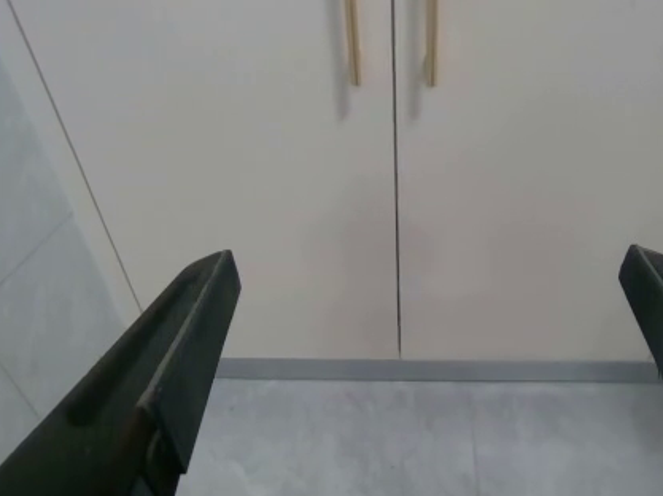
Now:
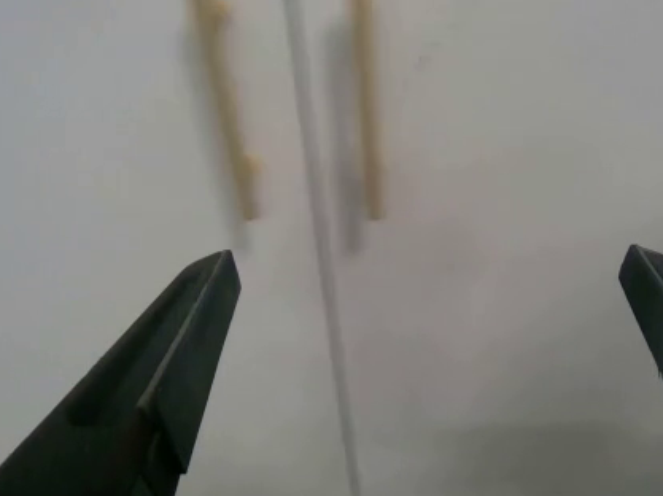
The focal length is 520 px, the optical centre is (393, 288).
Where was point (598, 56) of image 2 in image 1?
out of view
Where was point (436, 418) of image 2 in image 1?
[466, 256]
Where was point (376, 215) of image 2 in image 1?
[432, 84]
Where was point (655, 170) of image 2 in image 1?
[606, 60]
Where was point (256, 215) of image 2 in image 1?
[358, 83]
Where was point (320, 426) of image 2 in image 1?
[384, 263]
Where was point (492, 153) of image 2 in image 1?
[508, 47]
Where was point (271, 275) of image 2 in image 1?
[366, 134]
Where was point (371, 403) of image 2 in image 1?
[422, 241]
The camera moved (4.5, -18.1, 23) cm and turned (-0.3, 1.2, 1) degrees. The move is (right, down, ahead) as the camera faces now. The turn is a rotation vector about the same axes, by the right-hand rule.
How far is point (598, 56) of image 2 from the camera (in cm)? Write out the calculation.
Match in image 1: out of view, so can't triangulate
Depth ≈ 29.4 cm
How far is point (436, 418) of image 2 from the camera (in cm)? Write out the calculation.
Match in image 1: (466, 256)
Lens distortion: small
Without the rotation = (466, 256) rotated by (0.3, -1.2, -1) degrees = (454, 252)
Parallax in y = 252 - 418 = -166 px
Pixels from centre = 252 - 288 = -36 px
Depth = (focal length * move down - pixels from centre * move ahead) / parallax = (520 * (-18.1) - (-36) * 23) / (-166) = (-9412 - (-828)) / (-166) = -8584 / (-166) = 51.7 cm
